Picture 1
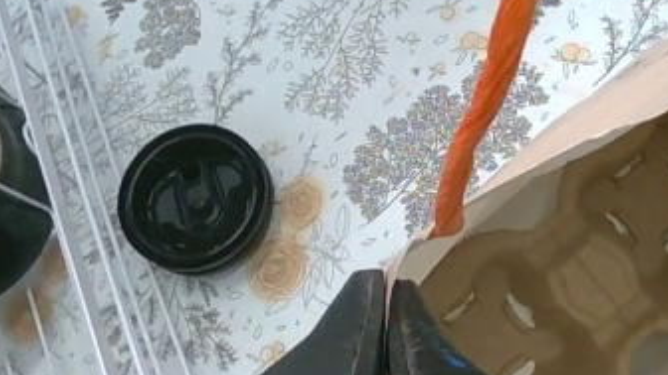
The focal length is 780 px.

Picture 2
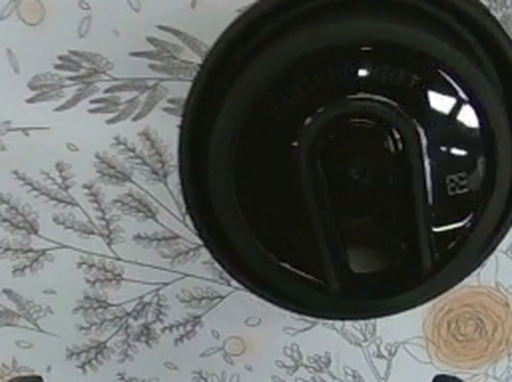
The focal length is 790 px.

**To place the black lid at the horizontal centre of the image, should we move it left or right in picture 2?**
Left.

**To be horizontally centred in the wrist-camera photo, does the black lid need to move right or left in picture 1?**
Right.

